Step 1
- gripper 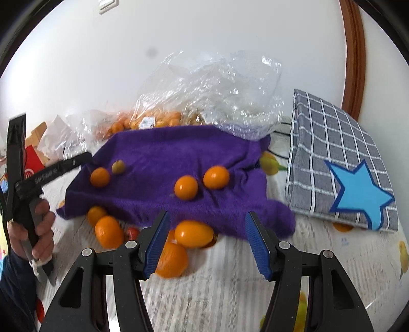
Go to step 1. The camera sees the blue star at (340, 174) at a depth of 19.5 cm.
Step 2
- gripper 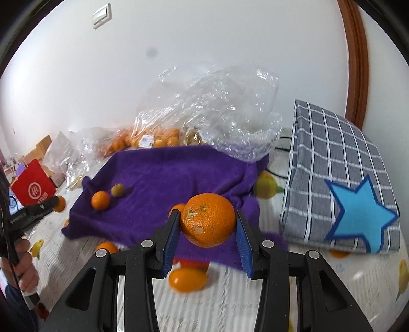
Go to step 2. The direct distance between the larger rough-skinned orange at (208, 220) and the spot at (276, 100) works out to 43.8 cm.
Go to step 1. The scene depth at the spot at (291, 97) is 40.4 cm.
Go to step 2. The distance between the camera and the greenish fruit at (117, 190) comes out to 26.6 cm.
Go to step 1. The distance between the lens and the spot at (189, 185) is 20.4 cm.
